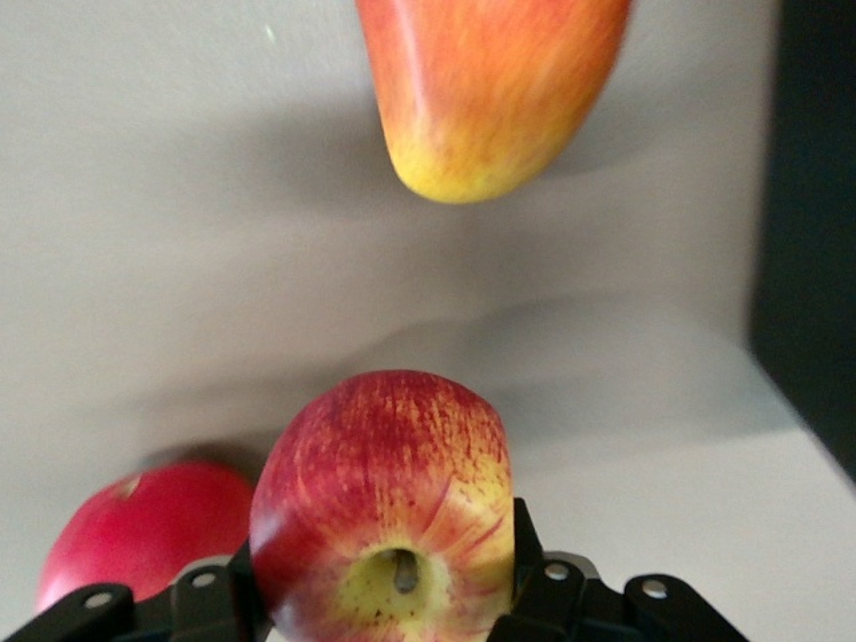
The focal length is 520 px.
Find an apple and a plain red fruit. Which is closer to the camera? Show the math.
Apple: at (381, 515), depth ≈ 11.7 cm
Plain red fruit: at (158, 520), depth ≈ 17.8 cm
Comparison: 11.7 < 17.8
Answer: apple
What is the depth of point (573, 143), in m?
0.16
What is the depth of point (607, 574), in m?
0.27
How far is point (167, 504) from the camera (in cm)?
18.3
